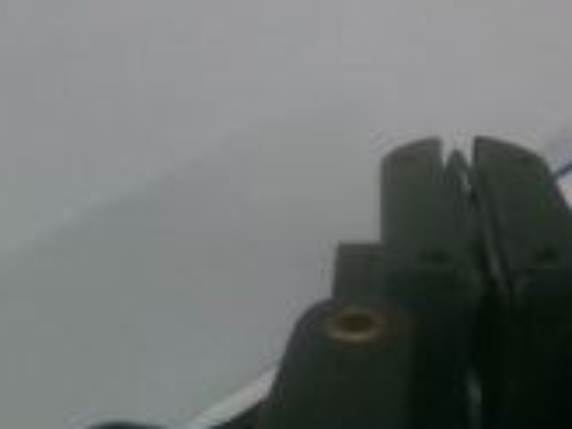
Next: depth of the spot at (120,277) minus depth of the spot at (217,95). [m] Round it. -0.02 metres.
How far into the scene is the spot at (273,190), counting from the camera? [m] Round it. I'd estimate 0.15 metres.
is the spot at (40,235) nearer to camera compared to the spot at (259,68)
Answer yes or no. yes
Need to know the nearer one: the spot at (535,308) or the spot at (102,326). The spot at (535,308), it seems.
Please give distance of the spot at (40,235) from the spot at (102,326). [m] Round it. Looks like 0.02 metres.
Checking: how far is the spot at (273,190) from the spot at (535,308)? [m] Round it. About 0.08 metres.
